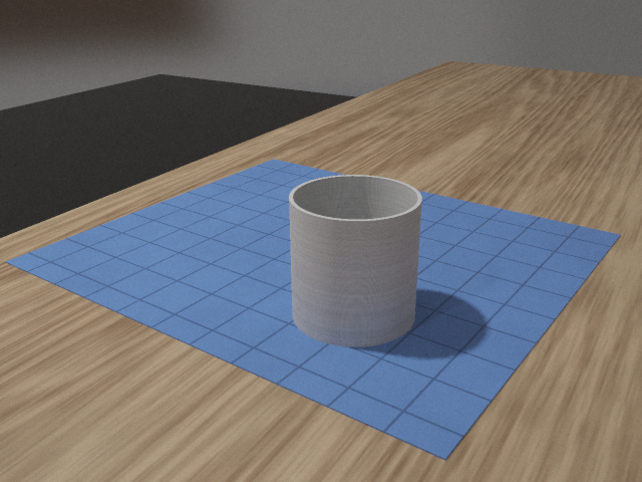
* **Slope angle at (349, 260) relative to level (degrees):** 90
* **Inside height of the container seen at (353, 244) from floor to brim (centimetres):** 6.9
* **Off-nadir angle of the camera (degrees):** 66
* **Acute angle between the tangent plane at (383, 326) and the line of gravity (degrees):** 0
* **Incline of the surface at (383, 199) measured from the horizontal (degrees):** 90
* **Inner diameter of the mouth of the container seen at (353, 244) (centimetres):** 6.9
